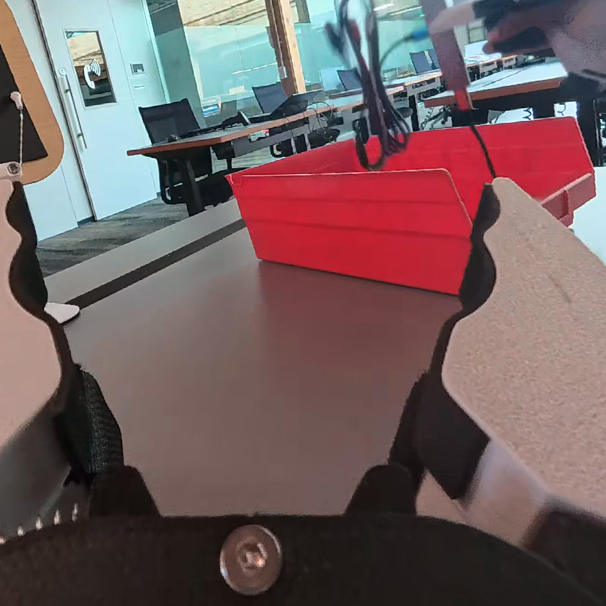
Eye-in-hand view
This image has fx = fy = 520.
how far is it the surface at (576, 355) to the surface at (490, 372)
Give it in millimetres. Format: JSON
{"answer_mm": 14}
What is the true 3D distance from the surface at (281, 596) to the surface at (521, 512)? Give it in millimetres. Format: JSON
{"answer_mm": 32}
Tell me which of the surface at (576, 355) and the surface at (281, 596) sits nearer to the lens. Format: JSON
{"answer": "surface at (281, 596)"}
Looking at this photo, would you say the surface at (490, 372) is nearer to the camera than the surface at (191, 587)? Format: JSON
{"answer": false}
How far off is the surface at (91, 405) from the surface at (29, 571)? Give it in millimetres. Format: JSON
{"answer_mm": 309}
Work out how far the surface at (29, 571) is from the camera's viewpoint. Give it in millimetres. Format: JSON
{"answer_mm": 52}
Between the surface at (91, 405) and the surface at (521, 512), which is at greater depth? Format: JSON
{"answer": "surface at (91, 405)"}
